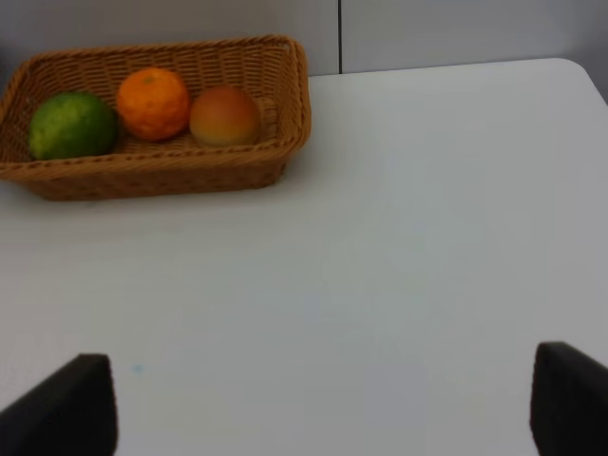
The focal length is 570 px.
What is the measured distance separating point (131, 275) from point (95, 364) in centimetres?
39.8

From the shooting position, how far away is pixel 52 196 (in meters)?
0.543

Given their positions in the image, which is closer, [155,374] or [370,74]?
[155,374]

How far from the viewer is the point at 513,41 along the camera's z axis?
0.658 meters

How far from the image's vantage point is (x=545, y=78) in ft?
2.124

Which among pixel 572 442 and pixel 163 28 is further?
pixel 163 28

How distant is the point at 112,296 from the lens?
47.9 cm

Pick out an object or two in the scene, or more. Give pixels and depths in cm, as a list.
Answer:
- green fruit (70, 124): 53.2 cm
- light tan wicker basket (152, 171): 49.5 cm

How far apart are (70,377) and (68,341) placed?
38.1 cm

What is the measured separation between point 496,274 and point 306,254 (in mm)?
157

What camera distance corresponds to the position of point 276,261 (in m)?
0.492

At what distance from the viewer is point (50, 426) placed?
9.4 cm

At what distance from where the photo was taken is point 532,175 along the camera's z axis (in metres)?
0.543

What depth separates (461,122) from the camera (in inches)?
23.85

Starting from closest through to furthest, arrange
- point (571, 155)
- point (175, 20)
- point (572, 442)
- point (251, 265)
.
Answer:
point (572, 442)
point (251, 265)
point (571, 155)
point (175, 20)

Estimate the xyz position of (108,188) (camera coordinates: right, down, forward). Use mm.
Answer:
(-180, -40, 534)

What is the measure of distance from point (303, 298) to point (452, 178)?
19.6 cm

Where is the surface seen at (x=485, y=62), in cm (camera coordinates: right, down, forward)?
(21.5, -19.9, 67.8)
